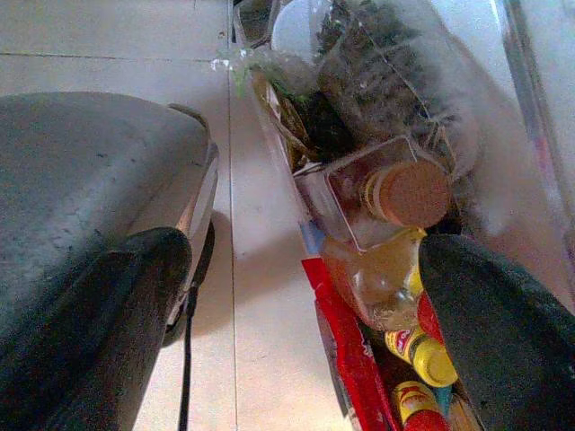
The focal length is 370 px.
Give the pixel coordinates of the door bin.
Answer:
(358, 206)

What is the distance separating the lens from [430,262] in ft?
0.316

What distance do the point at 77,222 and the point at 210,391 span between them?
2.041ft

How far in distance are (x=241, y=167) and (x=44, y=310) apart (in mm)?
536

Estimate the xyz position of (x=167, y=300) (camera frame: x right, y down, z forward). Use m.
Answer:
(-0.029, 0.021, 0.088)

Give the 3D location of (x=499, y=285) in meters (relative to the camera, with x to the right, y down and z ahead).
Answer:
(0.041, 0.014, 0.070)

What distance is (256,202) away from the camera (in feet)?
1.990

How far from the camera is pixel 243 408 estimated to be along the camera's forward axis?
2.047 feet

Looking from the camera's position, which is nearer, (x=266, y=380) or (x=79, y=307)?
(x=79, y=307)

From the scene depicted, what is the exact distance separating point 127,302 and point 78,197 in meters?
0.041

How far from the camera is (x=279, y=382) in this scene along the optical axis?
0.623m

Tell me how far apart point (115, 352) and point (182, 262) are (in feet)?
0.114

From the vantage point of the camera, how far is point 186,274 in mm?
100

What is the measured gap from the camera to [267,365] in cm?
62.2

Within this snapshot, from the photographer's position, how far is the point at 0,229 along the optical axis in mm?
77

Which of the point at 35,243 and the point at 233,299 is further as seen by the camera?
the point at 233,299

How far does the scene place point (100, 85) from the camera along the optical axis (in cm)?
57.4

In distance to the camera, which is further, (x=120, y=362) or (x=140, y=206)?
(x=140, y=206)
